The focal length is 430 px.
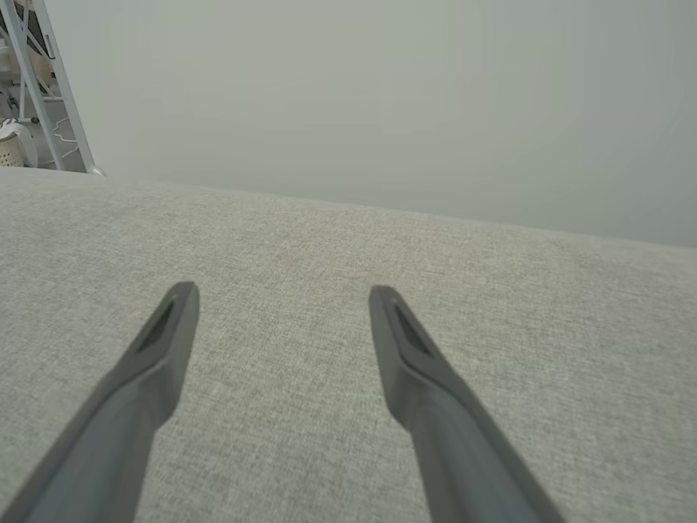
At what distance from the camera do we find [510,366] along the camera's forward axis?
0.166 meters

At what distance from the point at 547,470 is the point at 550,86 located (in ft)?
1.154

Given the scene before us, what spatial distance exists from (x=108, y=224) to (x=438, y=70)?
12.66 inches

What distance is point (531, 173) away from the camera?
0.437m

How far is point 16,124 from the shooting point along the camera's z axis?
112.9 centimetres

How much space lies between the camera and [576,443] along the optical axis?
0.463 ft

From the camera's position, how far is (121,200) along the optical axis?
288mm

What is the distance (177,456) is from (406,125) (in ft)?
1.295

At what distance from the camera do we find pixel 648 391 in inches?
6.36

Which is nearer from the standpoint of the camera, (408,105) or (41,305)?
(41,305)

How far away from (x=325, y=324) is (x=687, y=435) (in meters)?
0.119

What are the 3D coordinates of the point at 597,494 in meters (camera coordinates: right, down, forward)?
(0.067, 0.063, 0.128)

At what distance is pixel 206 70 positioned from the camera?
486 mm

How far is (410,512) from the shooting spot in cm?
11.9

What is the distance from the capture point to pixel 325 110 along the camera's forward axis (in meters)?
0.468

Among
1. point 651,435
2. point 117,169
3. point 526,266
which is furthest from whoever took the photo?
point 117,169

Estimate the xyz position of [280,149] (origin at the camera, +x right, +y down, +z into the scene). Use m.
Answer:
(-0.082, -0.134, 0.511)

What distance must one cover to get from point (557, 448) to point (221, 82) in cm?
48.8

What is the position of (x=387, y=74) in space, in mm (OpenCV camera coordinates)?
(37, -181, 429)

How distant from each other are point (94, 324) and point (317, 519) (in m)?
0.122

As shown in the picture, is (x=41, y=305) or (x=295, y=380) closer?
(x=295, y=380)

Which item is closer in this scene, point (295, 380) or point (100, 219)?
point (295, 380)

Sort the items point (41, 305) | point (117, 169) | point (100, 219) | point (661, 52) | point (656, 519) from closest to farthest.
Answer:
point (656, 519) < point (41, 305) < point (100, 219) < point (661, 52) < point (117, 169)
